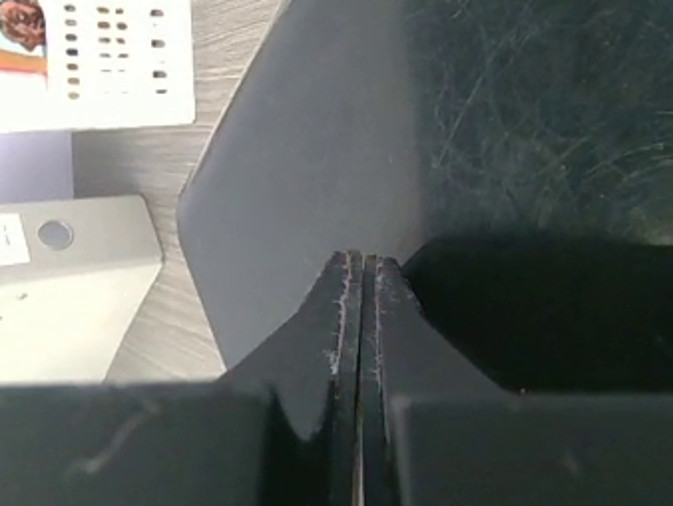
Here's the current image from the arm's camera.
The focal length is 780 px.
What distance is the surface at x=504, y=226 from the camera at? Measure in cm. 12.8
how far away is the surface at x=423, y=44 from the camera in this shot
Measure in cm. 13.8
Range to the surface at x=413, y=347? Measure in cm. 9.6
How far off is the surface at x=90, y=425 from whoever took this picture? Measure in cm. 3.5
Along the optical axis, what's the offset from the surface at x=371, y=108 to the surface at x=225, y=28? Measure in cm. 41.6
Quick check: how far is the surface at x=371, y=108 from the surface at x=423, y=44? Measure in cm. 1.9
